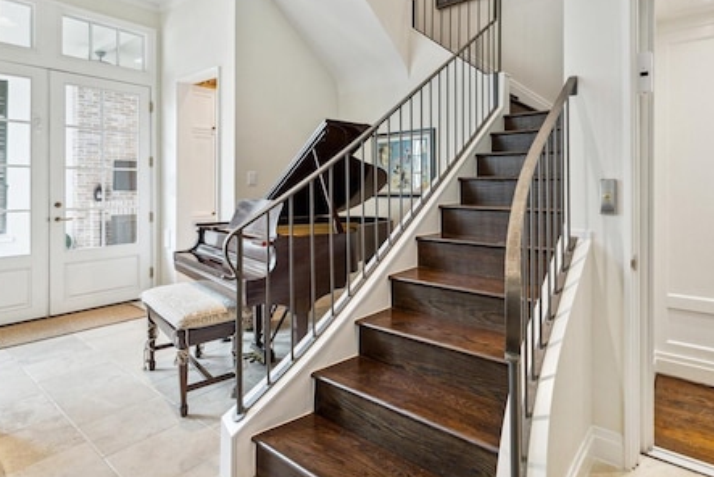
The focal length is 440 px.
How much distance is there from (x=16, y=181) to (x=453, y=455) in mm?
4664

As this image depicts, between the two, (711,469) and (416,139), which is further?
(416,139)

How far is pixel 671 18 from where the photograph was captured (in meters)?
2.72

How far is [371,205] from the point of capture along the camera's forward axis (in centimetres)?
446

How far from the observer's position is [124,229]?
16.9 ft

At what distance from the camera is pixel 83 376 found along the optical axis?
3337mm

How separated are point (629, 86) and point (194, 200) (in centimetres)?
452

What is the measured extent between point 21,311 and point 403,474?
436cm

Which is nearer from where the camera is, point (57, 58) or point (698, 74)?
point (698, 74)

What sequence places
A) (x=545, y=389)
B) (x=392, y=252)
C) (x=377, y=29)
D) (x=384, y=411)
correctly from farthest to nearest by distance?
(x=377, y=29)
(x=392, y=252)
(x=384, y=411)
(x=545, y=389)

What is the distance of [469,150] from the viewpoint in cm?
309

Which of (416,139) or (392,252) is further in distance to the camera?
(416,139)

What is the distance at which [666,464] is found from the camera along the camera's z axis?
1.95 metres

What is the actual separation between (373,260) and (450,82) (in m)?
2.14

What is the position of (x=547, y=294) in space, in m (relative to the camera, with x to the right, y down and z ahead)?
(0.81, 0.23, 1.77)

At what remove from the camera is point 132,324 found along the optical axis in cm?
447

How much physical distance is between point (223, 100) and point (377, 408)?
11.3 ft

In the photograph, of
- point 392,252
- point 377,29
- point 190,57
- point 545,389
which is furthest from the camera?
point 190,57

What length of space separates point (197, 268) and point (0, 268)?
239 cm

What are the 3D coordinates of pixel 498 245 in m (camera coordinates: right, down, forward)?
(0.78, 0.04, 2.30)

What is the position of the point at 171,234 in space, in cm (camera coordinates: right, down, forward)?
(-196, -6, 513)

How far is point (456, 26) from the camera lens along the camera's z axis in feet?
15.2

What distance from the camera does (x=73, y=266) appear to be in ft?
16.0
